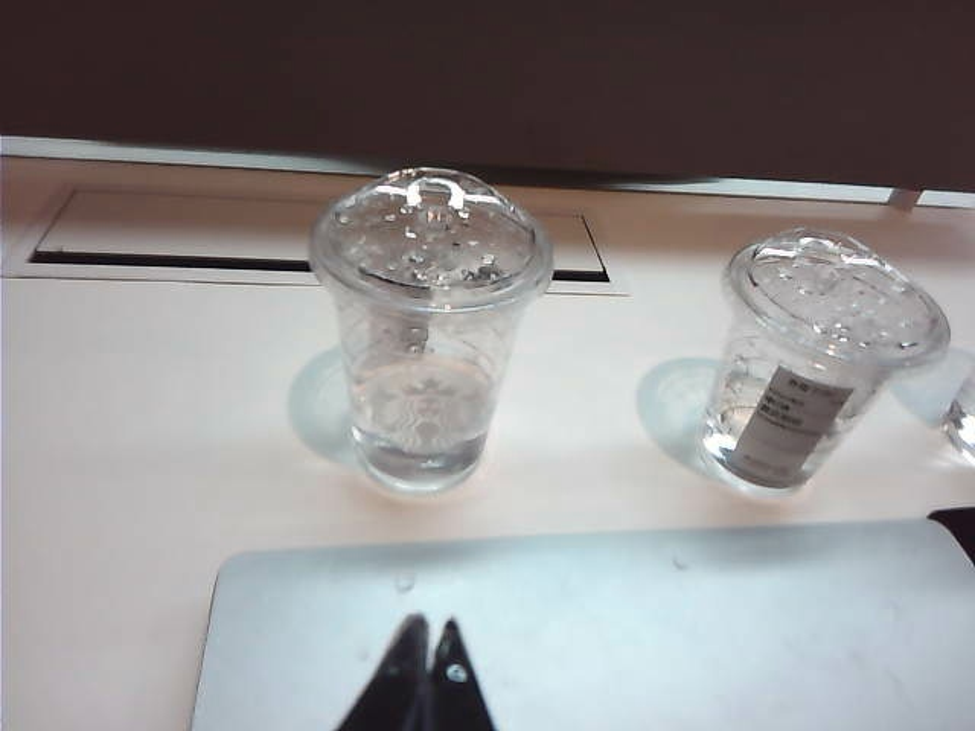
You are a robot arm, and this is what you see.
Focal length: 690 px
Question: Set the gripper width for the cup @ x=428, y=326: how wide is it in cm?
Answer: 8.2

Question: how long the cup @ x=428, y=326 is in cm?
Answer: 13.7

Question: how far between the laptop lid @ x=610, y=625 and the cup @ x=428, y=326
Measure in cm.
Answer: 13.5

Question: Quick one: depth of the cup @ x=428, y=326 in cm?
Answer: 25.4

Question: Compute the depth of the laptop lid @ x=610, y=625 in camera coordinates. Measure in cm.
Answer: 26.9

